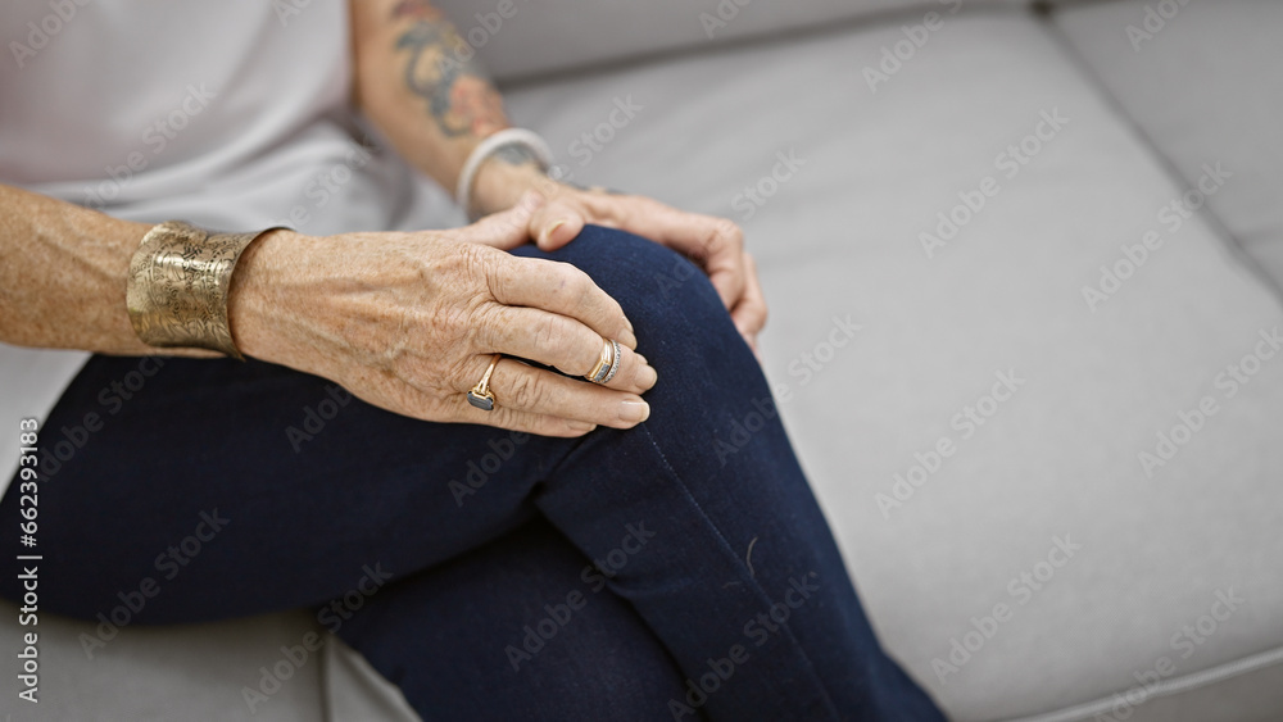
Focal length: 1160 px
Q1. What is the distance between the textured metal bracelet seen at (185, 286) and the point at (96, 476), measured point to point?
A1. The Euclidean distance from the textured metal bracelet seen at (185, 286) to the point at (96, 476) measures 0.108m.

Q2. Need to know the nearer one: the point at (689, 363) or the point at (1075, 552).
A2. Of the point at (689, 363) and the point at (1075, 552), the lower depth value goes to the point at (689, 363).

Q3. Who's closer to the camera, the textured metal bracelet seen at (185, 286) or the point at (314, 209)?
A3. When the textured metal bracelet seen at (185, 286) and the point at (314, 209) are compared by distance to the camera, the closer is the textured metal bracelet seen at (185, 286).

Q4. Give an estimate of the distance between the point at (314, 209) and the point at (1075, 552).
A4. The point at (1075, 552) lies at a distance from the point at (314, 209) of about 0.470m.

Q5. Would you say the point at (96, 476) lies more than 0.3m from where the camera is?
A5. Yes

